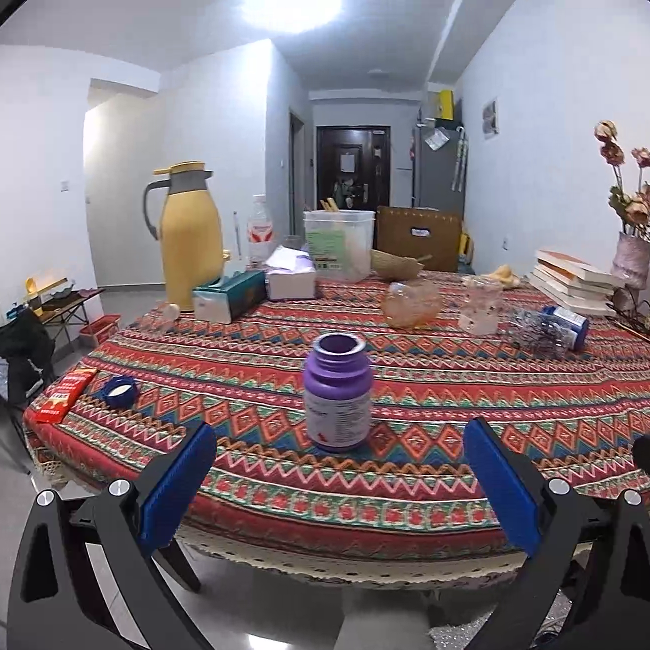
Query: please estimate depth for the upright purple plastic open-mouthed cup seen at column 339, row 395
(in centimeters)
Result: The depth is 24.3 cm.
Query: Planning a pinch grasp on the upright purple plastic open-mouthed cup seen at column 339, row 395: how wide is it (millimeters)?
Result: About 56 mm across.
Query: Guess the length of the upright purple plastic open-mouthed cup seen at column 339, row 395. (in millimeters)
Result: About 108 mm, I think.
